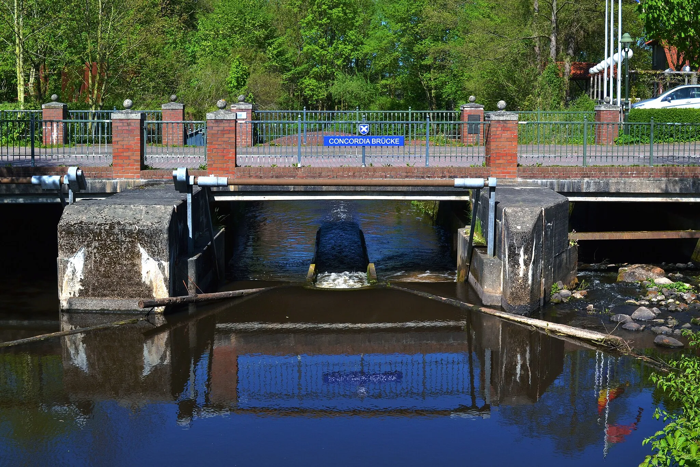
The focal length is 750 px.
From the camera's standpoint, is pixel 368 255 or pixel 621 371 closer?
pixel 621 371

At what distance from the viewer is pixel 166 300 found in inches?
432

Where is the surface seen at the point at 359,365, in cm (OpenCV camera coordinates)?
(12, 164, 938)

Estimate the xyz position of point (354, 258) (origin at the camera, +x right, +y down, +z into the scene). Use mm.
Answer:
(89, 520, 15680)

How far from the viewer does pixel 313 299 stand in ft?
41.2

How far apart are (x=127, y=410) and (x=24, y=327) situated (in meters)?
3.84

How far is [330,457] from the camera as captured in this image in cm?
689

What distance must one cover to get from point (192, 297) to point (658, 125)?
37.9 ft

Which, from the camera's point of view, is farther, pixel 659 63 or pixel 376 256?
pixel 659 63

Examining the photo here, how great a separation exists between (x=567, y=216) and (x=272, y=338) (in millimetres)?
5707

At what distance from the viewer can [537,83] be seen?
35.1 metres

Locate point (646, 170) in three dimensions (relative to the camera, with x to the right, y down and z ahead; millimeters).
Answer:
(5810, -1231, 14734)

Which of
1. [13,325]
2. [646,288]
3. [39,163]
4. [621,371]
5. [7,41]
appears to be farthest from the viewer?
[7,41]

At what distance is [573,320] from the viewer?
11281 millimetres

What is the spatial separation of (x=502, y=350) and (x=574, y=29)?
30137 mm

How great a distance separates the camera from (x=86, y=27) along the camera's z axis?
1154 inches

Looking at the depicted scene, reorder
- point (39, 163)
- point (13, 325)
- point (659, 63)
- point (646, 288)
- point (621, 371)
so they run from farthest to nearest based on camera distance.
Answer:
point (659, 63) > point (39, 163) > point (646, 288) > point (13, 325) > point (621, 371)

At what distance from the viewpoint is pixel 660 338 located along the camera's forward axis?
32.9 ft

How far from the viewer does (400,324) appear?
11180 millimetres

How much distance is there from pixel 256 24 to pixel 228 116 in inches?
1278

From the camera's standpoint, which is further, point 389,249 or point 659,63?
point 659,63

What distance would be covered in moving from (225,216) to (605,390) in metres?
9.79

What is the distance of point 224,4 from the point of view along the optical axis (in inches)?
1832
